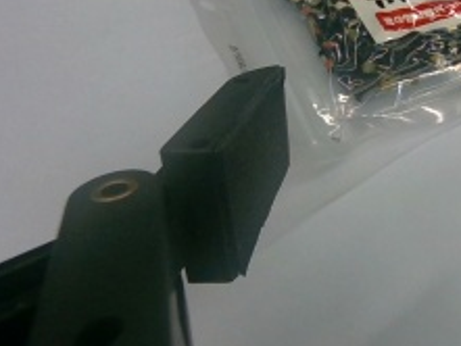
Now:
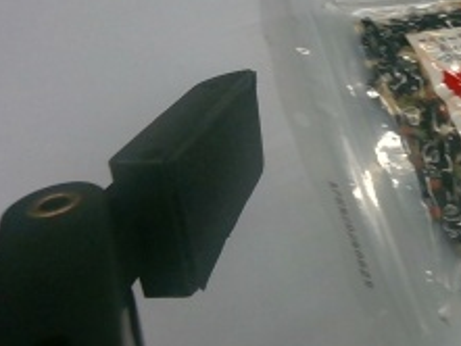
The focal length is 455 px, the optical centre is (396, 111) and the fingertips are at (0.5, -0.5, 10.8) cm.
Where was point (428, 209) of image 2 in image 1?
[323, 63]
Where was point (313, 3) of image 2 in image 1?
out of view
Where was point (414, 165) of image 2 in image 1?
[310, 33]
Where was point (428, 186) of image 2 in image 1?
[323, 47]
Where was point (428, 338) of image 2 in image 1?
[319, 150]
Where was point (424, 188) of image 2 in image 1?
[320, 49]
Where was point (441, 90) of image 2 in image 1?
out of view
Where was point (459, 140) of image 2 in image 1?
[353, 11]
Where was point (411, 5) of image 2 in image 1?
out of view
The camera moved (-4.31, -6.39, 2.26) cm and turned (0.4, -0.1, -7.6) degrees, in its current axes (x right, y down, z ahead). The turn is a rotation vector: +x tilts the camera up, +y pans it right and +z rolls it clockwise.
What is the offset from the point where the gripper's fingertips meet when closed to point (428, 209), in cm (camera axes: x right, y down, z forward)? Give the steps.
In image 1: (323, 63)
Lens distortion: small
Corrected for the turn = (323, 63) rotated by (-0.4, 0.1, 7.6) degrees = (331, 57)
Shift in y = 57 - 209 = -152 px
Pixels from centre = 57 - 111 = -54 px
Depth = (focal length · move down - pixels from centre · move ahead) / shift = (455 · (-6.39) - (-54) · 2.26) / (-152) = (-2907.45 - (-122.04)) / (-152) = -2785.41 / (-152) = 18.3 cm
Right of the camera = (x - centre x) · depth / focal length = (428 - 396) · 18.3 / 455 = 1.3 cm
Down from the camera = (y - centre y) · depth / focal length = (209 - 111) · 18.3 / 455 = 3.9 cm
From the fingertips = (right, down, depth) - fingertips = (1.3, 3.9, 18.3) - (0.5, -0.5, 10.8) = (0.8, 4.4, 7.5) cm
If I closed now, would that point be between the fingertips? no
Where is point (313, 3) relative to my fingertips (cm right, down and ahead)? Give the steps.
In image 1: out of view, so can't triangulate
Estimated depth ≈ 26.3 cm
Right of the camera = (x - centre x) · depth / focal length = (313 - 396) · 26.3 / 455 = -4.8 cm
Down from the camera = (y - centre y) · depth / focal length = (3 - 111) · 26.3 / 455 = -6.2 cm
From the fingertips = (right, down, depth) - fingertips = (-4.8, -6.2, 26.3) - (0.5, -0.5, 10.8) = (-5.3, -5.7, 15.5) cm
If I closed now, would that point be between the fingertips? no
